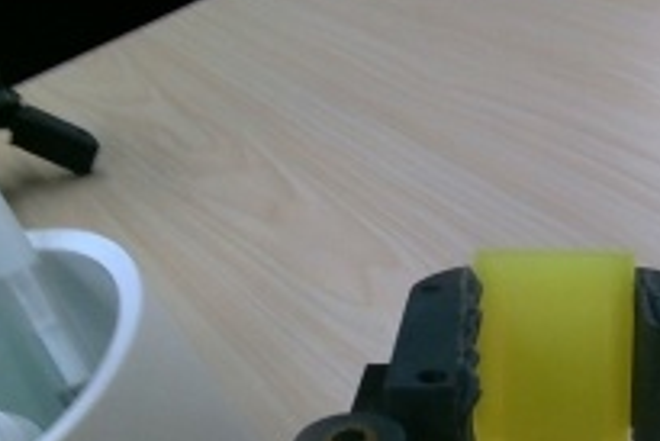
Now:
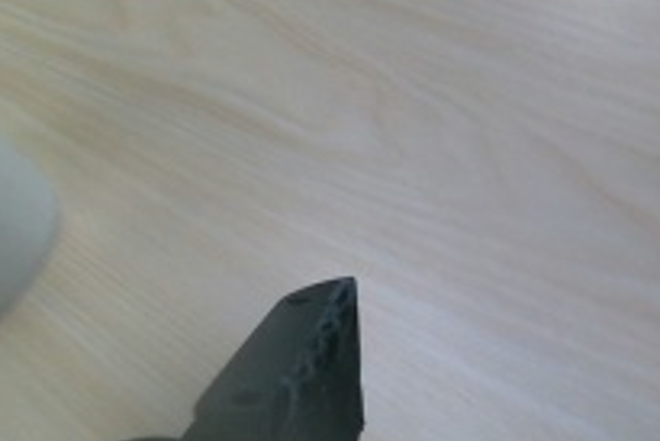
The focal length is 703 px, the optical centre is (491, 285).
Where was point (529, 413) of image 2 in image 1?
out of view
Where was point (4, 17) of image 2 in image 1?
[251, 262]
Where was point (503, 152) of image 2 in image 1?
out of view
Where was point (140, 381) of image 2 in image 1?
out of view
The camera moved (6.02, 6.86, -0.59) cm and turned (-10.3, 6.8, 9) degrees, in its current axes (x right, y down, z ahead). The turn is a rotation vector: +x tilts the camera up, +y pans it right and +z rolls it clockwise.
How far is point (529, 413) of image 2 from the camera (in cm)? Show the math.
In image 1: out of view, so can't triangulate
Estimated depth ~ 15.7 cm
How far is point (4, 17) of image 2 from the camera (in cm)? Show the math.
In image 1: (251, 262)
Lens distortion: small
Without the rotation = (251, 262) rotated by (10.3, -6.8, -9) degrees = (137, 177)
Disparity in y = 177 - 17 = 160 px
Pixels from centre = 177 - 285 = -108 px
Depth = (focal length * move down - pixels from centre * move ahead) / disparity = (703 * 6.86 - (-108) * (-0.59)) / 160 = (4822.58 - 63.72) / 160 = 4758.86 / 160 = 29.7 cm
